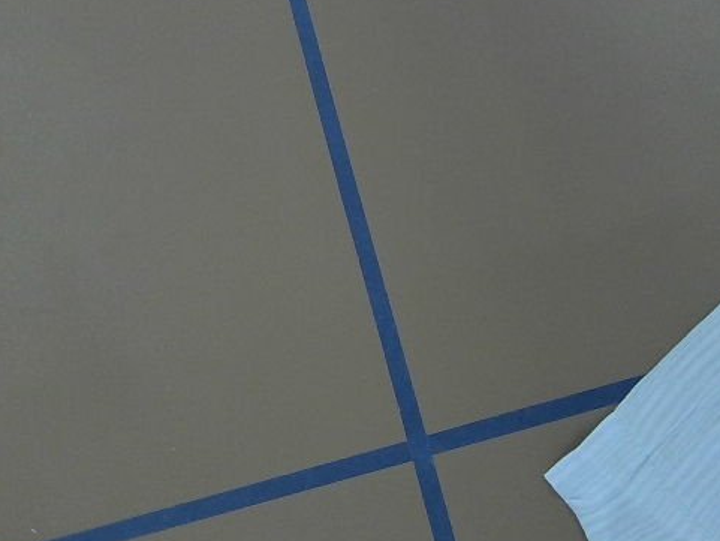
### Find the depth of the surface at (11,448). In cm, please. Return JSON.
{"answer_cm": 37.6}

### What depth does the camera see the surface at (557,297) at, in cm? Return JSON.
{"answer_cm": 36.0}

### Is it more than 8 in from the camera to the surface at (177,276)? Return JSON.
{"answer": true}

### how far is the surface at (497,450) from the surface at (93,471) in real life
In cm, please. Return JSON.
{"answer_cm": 20.8}

